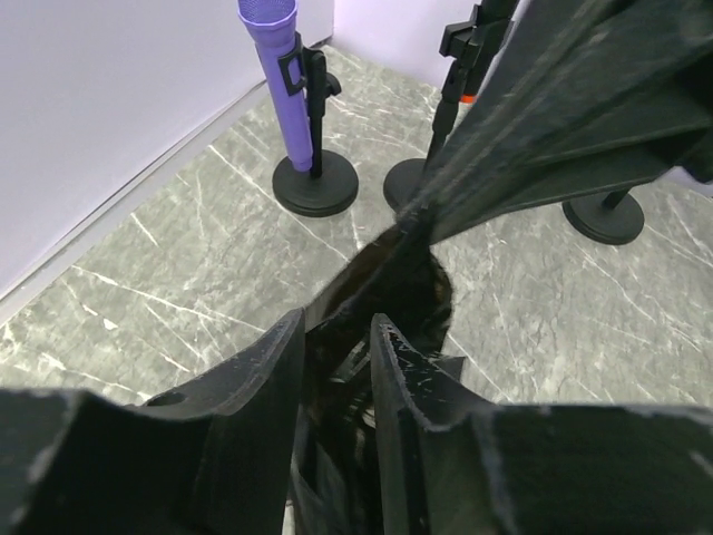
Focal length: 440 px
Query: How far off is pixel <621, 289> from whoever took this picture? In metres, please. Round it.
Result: 0.54 m
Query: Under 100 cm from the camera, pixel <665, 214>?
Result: yes
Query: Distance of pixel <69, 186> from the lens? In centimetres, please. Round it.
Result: 51 cm
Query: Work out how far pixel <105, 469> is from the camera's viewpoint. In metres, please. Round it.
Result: 0.04 m
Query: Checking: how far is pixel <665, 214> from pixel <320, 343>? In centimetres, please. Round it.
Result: 67 cm
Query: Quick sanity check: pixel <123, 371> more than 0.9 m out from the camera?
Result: no
